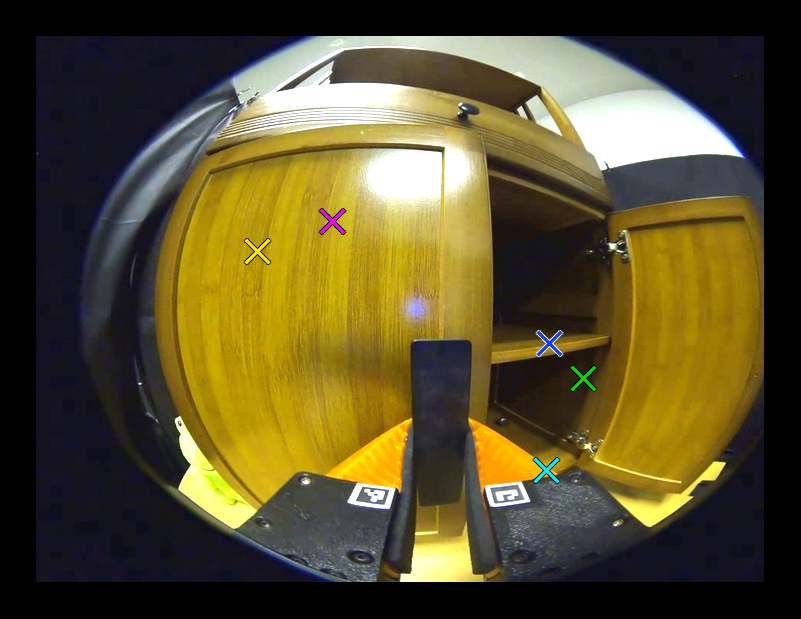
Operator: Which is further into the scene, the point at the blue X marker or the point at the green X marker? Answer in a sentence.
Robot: That's the point at the green X marker.
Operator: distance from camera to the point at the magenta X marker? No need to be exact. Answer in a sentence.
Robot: Its depth is about 158 mm.
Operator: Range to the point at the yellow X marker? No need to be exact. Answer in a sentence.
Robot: It's about 153 mm away.
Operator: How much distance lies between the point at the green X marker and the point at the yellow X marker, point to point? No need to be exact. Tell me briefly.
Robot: Looks like 482 mm.
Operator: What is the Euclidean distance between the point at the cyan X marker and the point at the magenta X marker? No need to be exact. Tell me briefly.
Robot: approx 205 mm
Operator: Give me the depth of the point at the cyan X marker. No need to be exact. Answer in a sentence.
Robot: The point at the cyan X marker sits about 67 mm away.
